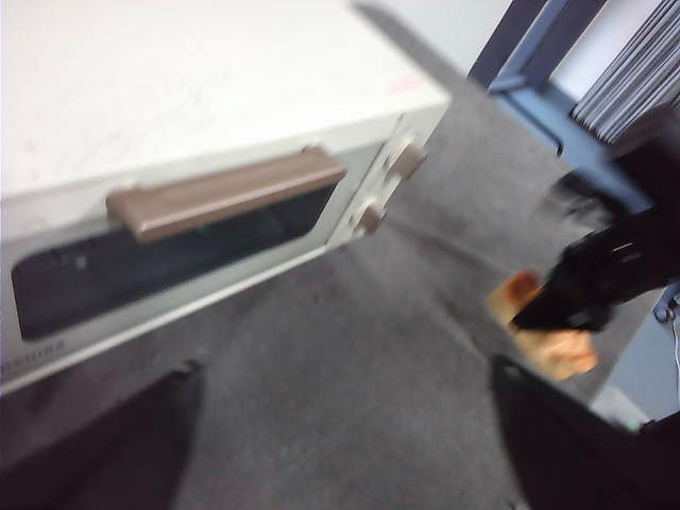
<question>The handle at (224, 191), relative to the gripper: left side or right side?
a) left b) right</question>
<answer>a)</answer>
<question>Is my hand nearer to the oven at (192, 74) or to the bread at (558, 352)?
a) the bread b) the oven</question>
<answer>b)</answer>
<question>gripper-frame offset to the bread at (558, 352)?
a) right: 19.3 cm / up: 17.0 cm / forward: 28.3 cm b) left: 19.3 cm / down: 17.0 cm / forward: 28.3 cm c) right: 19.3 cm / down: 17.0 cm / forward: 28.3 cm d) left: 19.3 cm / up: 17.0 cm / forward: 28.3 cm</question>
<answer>c)</answer>
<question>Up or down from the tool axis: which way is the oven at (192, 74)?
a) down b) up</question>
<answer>b)</answer>
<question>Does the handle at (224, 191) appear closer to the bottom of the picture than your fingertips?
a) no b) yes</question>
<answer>a)</answer>
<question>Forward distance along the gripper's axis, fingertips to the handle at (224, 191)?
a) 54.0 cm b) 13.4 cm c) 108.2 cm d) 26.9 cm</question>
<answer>b)</answer>
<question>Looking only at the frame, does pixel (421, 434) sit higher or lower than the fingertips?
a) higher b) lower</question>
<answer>b)</answer>
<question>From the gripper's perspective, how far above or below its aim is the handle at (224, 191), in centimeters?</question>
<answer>up: 1.6 cm</answer>
